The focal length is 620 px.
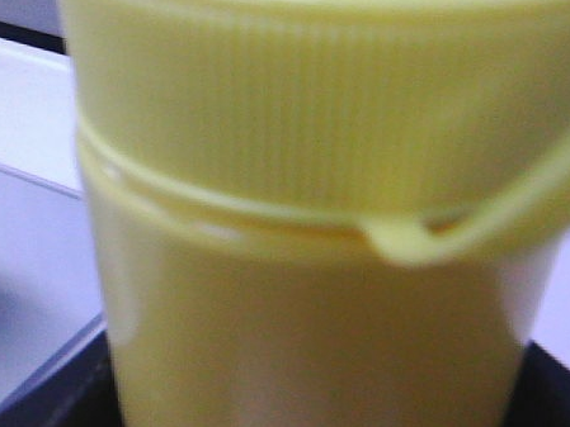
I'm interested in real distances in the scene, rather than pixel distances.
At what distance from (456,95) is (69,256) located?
0.651ft

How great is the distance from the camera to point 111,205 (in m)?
0.06

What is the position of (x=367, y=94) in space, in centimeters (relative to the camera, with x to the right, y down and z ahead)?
(0.6, -0.9, 4.7)

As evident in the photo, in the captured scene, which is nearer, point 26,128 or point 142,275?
point 142,275

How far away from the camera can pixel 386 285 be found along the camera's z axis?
4.9 centimetres

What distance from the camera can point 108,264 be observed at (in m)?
0.06

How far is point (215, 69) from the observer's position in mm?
47

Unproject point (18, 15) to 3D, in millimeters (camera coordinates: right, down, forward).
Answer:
(-208, -155, 494)

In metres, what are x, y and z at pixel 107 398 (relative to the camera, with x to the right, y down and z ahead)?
(-0.022, 0.023, 0.081)

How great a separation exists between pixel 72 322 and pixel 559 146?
159mm

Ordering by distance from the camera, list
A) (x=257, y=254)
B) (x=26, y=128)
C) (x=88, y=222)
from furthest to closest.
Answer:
1. (x=26, y=128)
2. (x=88, y=222)
3. (x=257, y=254)

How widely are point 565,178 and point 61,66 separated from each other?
1.414 feet

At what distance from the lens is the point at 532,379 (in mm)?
73

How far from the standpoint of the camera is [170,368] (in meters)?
0.07

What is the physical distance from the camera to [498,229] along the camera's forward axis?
0.214ft

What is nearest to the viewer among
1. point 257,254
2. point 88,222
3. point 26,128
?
point 257,254

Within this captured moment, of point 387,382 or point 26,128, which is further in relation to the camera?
point 26,128

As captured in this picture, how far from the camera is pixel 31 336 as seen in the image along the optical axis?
0.20 m

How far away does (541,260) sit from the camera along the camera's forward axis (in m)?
0.08

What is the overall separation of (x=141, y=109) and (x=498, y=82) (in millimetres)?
30

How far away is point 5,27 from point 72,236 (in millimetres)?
350

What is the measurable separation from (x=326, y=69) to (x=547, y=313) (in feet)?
0.76
